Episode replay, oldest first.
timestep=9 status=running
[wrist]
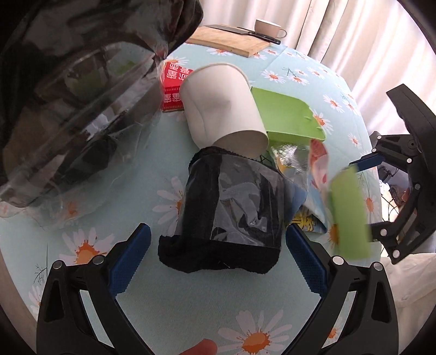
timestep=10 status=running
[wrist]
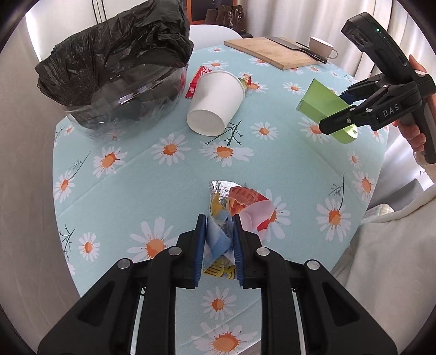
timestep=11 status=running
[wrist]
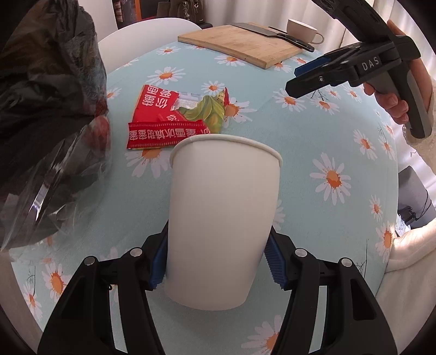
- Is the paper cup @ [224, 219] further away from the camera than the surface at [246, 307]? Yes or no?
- No
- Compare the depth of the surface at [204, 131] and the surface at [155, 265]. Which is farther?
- The surface at [204, 131]
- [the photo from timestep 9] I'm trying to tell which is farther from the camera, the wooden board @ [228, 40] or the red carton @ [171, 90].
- The wooden board
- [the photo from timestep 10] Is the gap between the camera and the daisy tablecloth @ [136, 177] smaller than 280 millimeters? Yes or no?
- Yes
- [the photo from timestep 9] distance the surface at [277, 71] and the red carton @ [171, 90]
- 257 millimeters
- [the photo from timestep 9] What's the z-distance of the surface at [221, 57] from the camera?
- 300 millimeters
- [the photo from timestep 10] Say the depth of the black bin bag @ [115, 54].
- 110 millimeters
